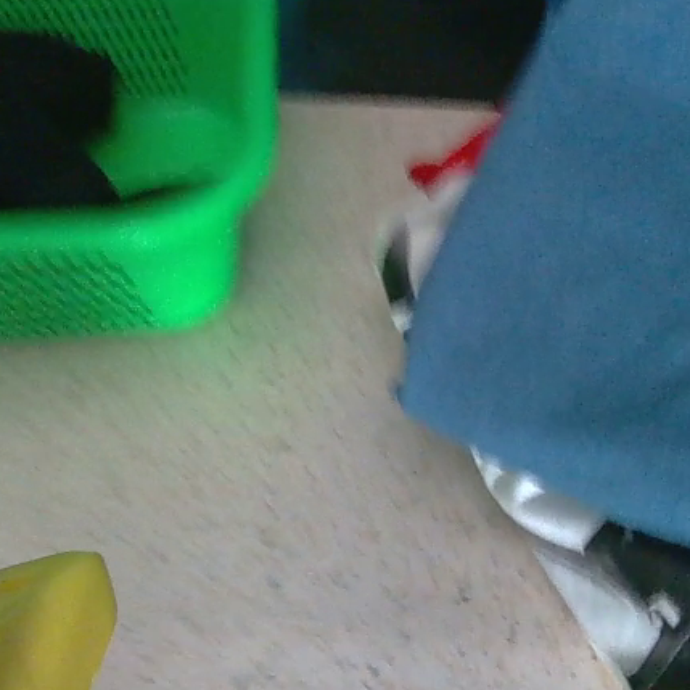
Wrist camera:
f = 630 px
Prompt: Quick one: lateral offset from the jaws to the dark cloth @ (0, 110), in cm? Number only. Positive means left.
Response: 21.2

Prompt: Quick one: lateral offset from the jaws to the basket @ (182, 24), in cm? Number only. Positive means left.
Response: 14.3

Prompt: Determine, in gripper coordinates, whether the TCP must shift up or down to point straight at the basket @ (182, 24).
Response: up

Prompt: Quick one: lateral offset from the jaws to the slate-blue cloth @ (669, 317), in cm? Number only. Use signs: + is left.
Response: -8.2

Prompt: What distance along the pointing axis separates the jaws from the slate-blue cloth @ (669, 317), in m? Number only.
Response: 0.120

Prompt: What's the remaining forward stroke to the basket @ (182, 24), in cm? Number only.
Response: 35.9

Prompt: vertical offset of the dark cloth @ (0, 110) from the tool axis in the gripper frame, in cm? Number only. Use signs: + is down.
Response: -4.1

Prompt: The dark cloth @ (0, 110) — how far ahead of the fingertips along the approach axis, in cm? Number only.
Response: 26.9

